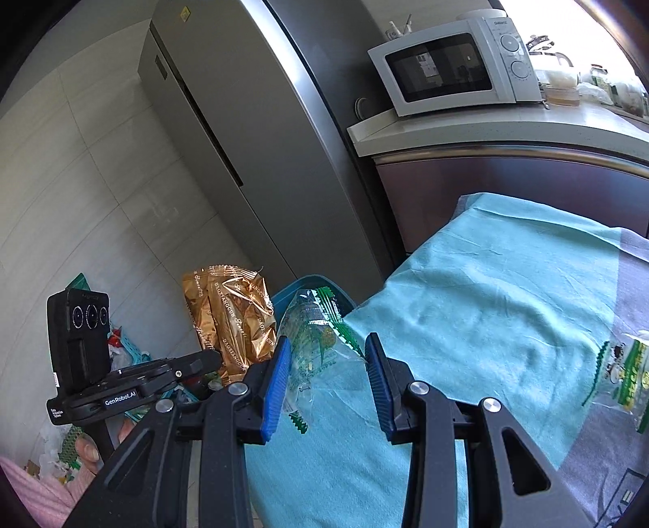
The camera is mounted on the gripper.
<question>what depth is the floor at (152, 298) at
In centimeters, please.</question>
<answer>Estimated at 110.9 cm.</answer>
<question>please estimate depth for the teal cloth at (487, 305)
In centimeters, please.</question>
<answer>Somewhere near 18.3 cm.</answer>
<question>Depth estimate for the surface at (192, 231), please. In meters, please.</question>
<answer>The camera is 1.197 m from the surface at (192, 231).</answer>
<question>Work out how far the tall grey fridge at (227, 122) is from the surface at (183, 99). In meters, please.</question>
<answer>0.313 m</answer>
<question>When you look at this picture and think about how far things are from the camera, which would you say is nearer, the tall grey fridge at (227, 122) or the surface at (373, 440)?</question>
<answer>Going with the surface at (373, 440).</answer>
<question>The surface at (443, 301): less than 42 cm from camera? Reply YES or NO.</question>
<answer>YES.</answer>
